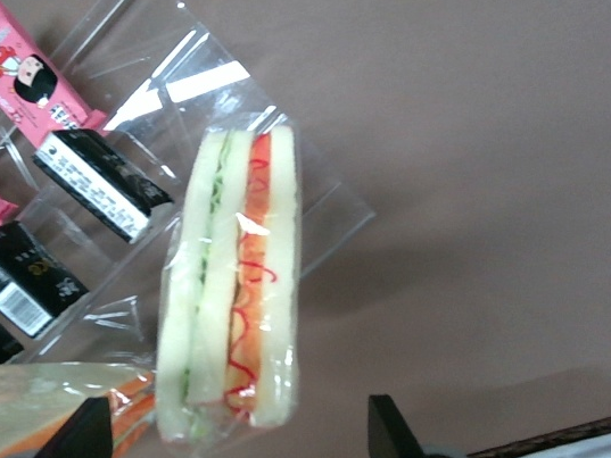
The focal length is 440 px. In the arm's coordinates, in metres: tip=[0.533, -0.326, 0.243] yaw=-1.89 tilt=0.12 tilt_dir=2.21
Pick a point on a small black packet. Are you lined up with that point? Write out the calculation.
Small black packet: at (1, 260)
Going straight down, the gripper lands at: (244, 395)
Offset right in the picture ≈ -0.165 m
Offset up in the picture ≈ 0.024 m
Picture right, in the arm's axes = (cos(yaw), sin(yaw)) = (cos(-1.89), sin(-1.89)) = (-0.314, -0.949)
Picture up, in the arm's axes = (-sin(yaw), cos(yaw)) = (0.949, -0.314)
Move = offset right * picture right + offset up * picture up = -0.165 * (-0.314, -0.949) + 0.024 * (0.949, -0.314) = (0.075, 0.149) m
New position = tip + move = (0.533, -0.326) + (0.075, 0.149) = (0.608, -0.177) m
Length of the move = sqrt(0.075^2 + 0.149^2) = 0.167 m
Lined up (within 0.02 m)? 0.167 >= 0.02, so no
